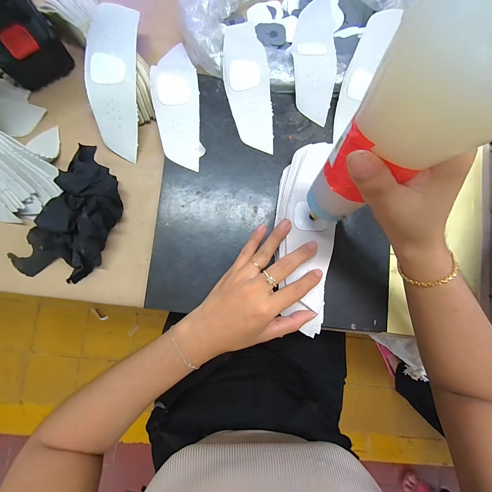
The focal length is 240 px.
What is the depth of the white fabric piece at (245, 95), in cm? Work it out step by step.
Edge pixels: (242, 23), (252, 147)
Real size ≈ 16.1 cm
Apparent size = √((252 - 242)² + (147 - 23)²) = 124 px
Depth = focal length × real size / apparent size = 240 × 16.1 / 124 = 31.2 cm
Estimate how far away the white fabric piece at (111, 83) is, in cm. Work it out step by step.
Edge pixels: (113, 4), (112, 152)
Real size ≈ 18.1 cm
Apparent size = √((113 - 112)² + (152 - 4)²) = 148 px
Depth = focal length × real size / apparent size = 240 × 18.1 / 148 = 29.4 cm
